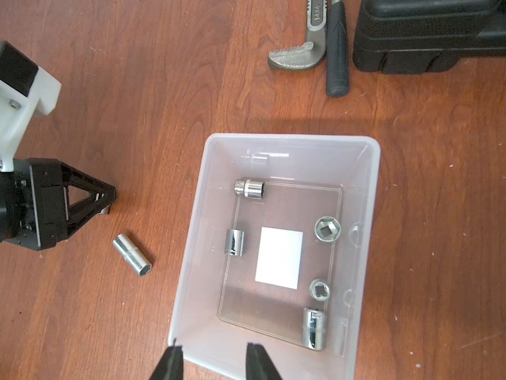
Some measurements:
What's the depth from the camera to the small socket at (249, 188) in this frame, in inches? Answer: 8.7 in.
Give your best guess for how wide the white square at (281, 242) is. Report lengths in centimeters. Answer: 3.5 cm.
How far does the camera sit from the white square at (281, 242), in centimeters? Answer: 21.9 cm.
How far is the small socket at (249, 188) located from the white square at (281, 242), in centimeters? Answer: 5.3 cm.
